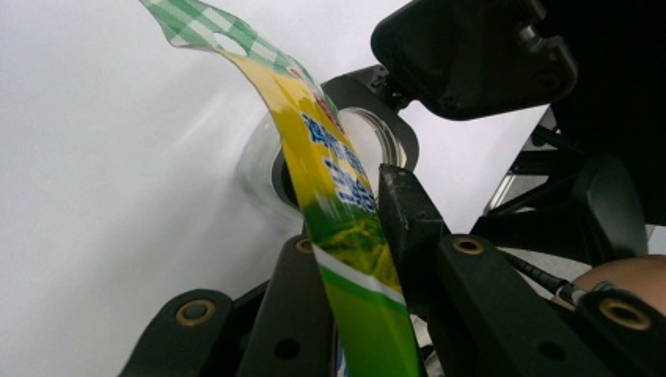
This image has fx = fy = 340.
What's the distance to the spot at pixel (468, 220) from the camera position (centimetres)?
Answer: 35.8
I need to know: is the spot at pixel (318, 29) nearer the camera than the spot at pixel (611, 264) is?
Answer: yep
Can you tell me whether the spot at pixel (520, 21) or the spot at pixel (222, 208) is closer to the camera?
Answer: spot at pixel (520, 21)
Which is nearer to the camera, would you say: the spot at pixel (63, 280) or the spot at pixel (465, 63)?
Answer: spot at pixel (465, 63)
